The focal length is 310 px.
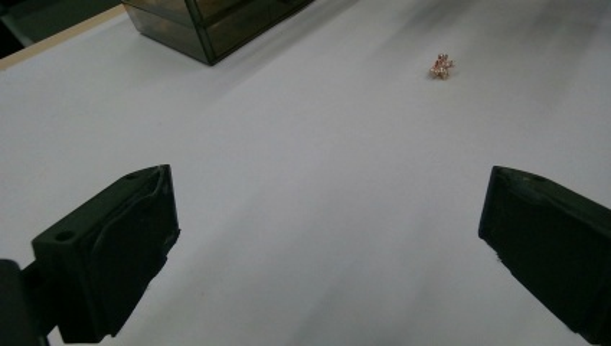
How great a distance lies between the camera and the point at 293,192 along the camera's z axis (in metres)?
0.180

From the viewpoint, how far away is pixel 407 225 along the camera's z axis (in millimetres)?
159

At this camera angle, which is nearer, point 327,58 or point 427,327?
point 427,327

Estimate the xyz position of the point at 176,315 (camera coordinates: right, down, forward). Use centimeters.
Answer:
(-6.0, 6.5, 14.4)

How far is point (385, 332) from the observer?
12.9 cm

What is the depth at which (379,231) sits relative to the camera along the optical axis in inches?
6.25

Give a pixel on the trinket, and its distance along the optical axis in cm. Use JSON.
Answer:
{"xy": [438, 68], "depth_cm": 22.7}

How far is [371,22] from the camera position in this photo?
0.962ft

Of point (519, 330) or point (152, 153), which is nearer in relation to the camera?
point (519, 330)

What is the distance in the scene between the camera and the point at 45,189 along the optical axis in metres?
0.207

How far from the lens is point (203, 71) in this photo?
0.275 metres

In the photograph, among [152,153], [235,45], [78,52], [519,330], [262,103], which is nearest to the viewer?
[519,330]

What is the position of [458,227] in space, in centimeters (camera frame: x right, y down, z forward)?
(7.6, 2.7, 15.5)

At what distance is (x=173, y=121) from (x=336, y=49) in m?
0.147

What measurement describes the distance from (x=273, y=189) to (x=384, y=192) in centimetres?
6.3

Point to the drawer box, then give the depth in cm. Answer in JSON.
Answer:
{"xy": [209, 22], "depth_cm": 25.9}

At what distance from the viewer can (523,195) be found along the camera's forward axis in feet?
0.239

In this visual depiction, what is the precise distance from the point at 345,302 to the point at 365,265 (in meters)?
0.019

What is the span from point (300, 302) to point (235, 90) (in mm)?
175
